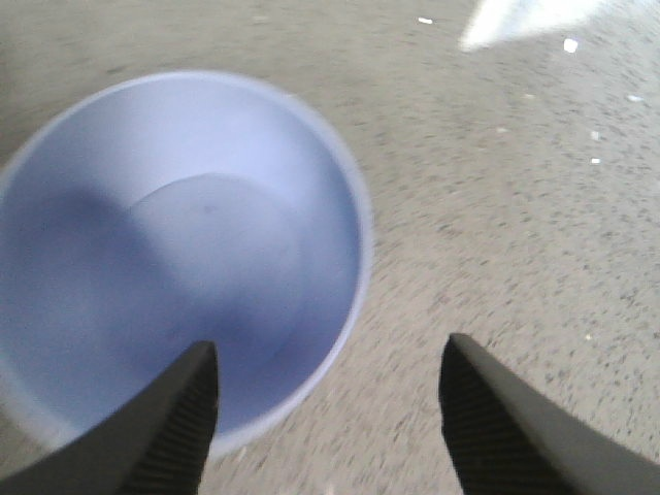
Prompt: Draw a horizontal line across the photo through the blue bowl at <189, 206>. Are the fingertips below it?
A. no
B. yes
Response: B

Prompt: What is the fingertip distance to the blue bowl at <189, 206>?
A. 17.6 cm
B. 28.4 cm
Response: A

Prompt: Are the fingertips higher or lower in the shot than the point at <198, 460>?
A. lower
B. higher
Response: B

